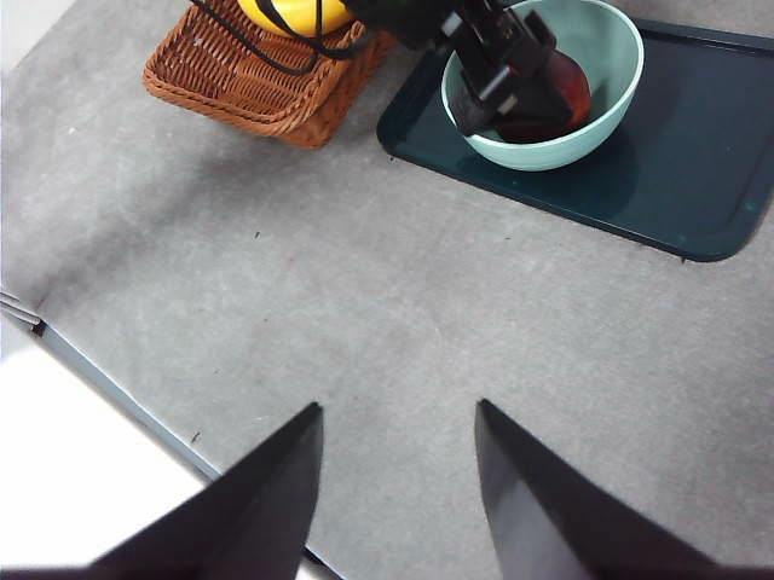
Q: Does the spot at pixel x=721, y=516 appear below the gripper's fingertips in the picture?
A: Yes
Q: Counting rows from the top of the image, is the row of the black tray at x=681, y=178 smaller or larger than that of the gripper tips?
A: Smaller
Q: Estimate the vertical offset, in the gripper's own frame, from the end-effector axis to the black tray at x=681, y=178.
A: 0.014 metres up
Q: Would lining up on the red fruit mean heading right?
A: Yes
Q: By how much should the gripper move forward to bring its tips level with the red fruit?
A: 0.249 metres
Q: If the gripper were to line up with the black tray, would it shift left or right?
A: Right
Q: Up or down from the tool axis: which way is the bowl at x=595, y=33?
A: Up
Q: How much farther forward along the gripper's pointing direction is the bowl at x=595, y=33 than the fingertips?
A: 0.281 metres
